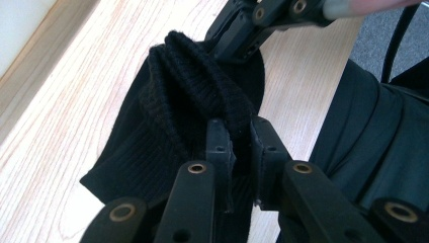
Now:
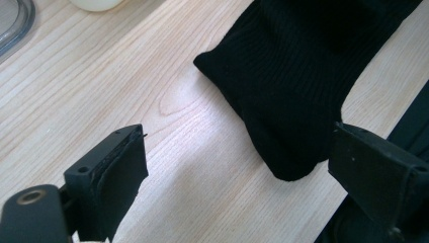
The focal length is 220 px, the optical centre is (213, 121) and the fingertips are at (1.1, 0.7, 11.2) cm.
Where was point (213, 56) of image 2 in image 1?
[100, 177]
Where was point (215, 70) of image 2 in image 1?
[103, 193]
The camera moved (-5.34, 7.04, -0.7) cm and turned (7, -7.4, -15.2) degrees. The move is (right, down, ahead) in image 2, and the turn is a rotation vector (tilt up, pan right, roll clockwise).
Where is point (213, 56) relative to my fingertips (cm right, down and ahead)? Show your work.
In image 1: (100, 177)
Lens distortion: small
Without the rotation = (100, 177) rotated by (-7, 7.4, 15.2) degrees = (117, 175)
Parallax in y = 175 - 56 = 119 px
Pixels from centre = 175 - 121 = 54 px
Depth = (focal length * move down - pixels from centre * move ahead) / parallax = (220 * 7.04 - 54 * (-0.7)) / 119 = (1548.8 - (-37.8)) / 119 = 1586.6 / 119 = 13.3 cm
Right of the camera = (x - centre x) * depth / focal length = (213 - 213) * 13.3 / 220 = 0.0 cm
Down from the camera = (y - centre y) * depth / focal length = (56 - 121) * 13.3 / 220 = -3.9 cm
Offset = (right, down, depth) - fingertips = (0.0, -3.9, 13.3) - (1.1, 0.7, 11.2) = (-1.1, -4.6, 2.1) cm
Between the fingers? no
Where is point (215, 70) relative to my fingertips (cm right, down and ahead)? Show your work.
In image 1: (103, 193)
Lens distortion: small
Without the rotation = (103, 193) rotated by (-7, 7.4, 15.2) degrees = (115, 191)
Parallax in y = 191 - 70 = 121 px
Pixels from centre = 191 - 121 = 70 px
Depth = (focal length * move down - pixels from centre * move ahead) / parallax = (220 * 7.04 - 70 * (-0.7)) / 121 = (1548.8 - (-49)) / 121 = 1597.8 / 121 = 13.2 cm
Right of the camera = (x - centre x) * depth / focal length = (215 - 213) * 13.2 / 220 = 0.1 cm
Down from the camera = (y - centre y) * depth / focal length = (70 - 121) * 13.2 / 220 = -3.1 cm
Offset = (right, down, depth) - fingertips = (0.1, -3.1, 13.2) - (1.1, 0.7, 11.2) = (-1.0, -3.8, 2.0) cm
Between the fingers? no
